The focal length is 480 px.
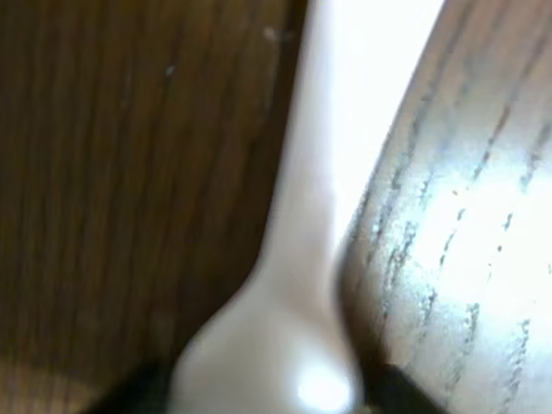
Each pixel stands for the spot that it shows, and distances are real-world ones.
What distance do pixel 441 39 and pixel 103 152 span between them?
0.177 ft

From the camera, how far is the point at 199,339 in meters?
0.088

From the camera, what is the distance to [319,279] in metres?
0.083

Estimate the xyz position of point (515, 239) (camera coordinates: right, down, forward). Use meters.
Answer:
(0.042, 0.006, 0.084)

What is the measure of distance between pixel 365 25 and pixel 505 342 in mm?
65

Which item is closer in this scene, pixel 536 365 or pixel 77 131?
pixel 77 131

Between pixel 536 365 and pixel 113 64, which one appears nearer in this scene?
pixel 113 64

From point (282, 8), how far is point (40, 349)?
0.248ft

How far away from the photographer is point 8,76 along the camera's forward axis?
2.80 inches

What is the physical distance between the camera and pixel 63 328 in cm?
8.9

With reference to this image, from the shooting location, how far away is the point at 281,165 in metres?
0.078

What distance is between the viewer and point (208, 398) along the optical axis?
87mm

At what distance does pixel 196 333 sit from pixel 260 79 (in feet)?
0.158

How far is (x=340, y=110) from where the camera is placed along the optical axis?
73 millimetres

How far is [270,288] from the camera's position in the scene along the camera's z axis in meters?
0.083

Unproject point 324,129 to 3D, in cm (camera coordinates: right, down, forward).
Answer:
(0.7, -1.2, 7.4)

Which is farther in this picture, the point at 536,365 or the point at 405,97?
the point at 536,365

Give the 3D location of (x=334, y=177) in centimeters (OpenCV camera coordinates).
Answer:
(0.9, -0.5, 7.7)

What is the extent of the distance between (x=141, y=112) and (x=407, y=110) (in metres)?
0.041

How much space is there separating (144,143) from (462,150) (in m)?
0.050

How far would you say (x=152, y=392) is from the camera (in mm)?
85
